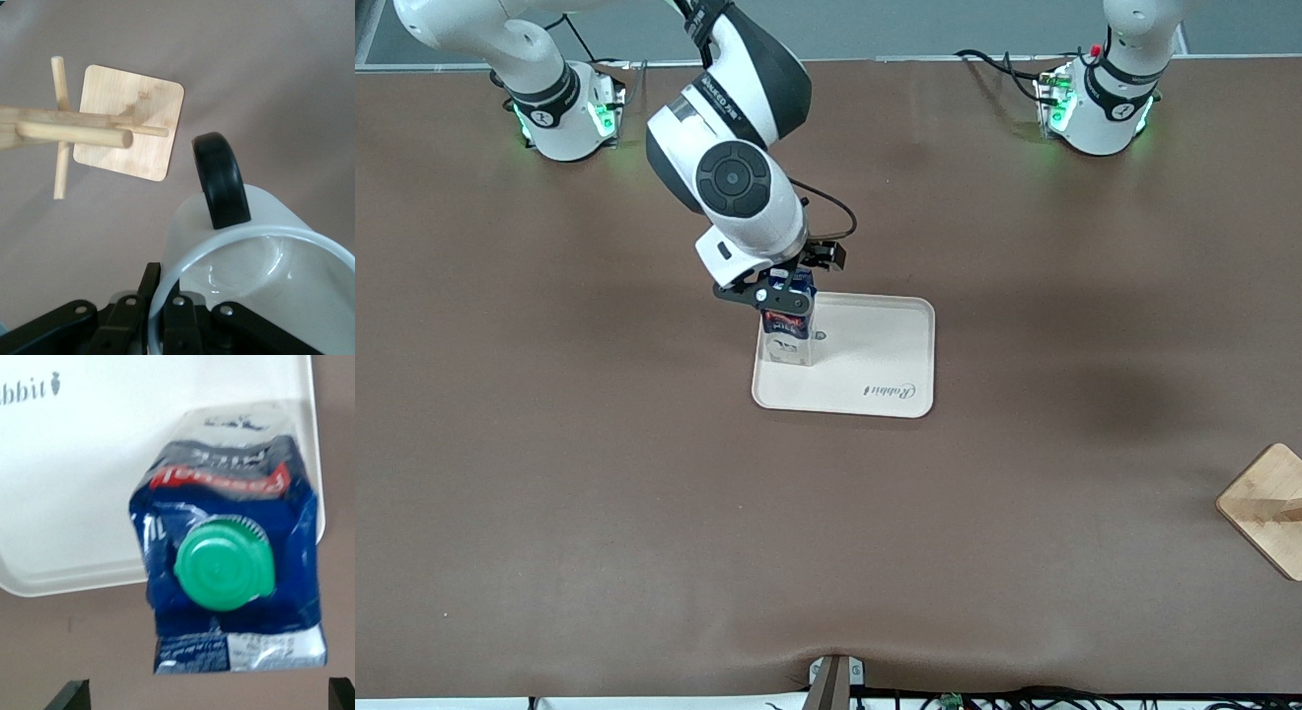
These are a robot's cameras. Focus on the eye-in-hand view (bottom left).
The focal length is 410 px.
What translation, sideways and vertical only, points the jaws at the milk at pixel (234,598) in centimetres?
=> right by 1.0, then up by 4.1
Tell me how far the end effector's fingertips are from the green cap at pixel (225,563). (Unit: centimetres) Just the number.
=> 5.8
